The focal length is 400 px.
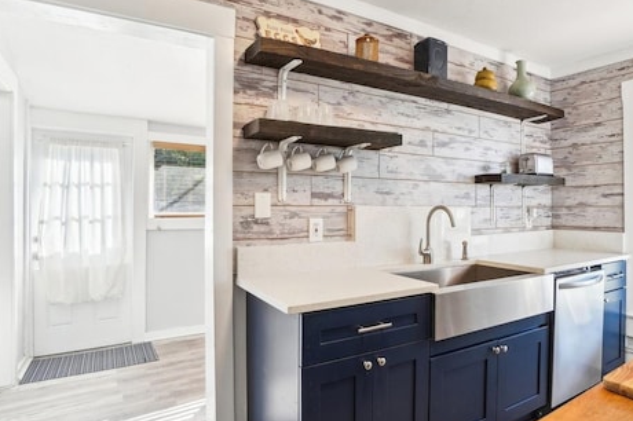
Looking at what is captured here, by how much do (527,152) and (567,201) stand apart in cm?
57

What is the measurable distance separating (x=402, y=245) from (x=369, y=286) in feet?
2.52

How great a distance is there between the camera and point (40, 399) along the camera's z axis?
9.44ft

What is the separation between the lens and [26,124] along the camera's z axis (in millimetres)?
3569

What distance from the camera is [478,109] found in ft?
9.11

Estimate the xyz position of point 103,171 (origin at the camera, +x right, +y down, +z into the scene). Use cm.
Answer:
(-195, -36, 403)

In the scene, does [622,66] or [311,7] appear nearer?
[311,7]

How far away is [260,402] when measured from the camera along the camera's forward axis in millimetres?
1817

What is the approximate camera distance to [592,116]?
2.96 meters

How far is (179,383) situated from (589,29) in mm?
3774

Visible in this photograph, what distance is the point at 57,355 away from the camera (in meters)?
3.76

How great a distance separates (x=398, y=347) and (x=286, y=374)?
1.49 ft

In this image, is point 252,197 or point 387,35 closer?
point 252,197

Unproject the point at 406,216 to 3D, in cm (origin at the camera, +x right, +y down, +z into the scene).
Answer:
(56, 4, 242)

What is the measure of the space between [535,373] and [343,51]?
82.3 inches

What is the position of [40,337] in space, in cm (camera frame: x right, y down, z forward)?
(-235, 110, 375)

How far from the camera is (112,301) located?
402 centimetres

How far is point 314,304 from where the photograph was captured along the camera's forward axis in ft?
4.70

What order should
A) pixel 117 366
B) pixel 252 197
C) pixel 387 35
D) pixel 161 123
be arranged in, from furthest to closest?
1. pixel 161 123
2. pixel 117 366
3. pixel 387 35
4. pixel 252 197

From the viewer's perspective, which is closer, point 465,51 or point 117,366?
point 465,51

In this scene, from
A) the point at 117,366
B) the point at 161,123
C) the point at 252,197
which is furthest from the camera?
the point at 161,123

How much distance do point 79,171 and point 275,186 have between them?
8.76 ft

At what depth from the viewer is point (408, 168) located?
2498 millimetres
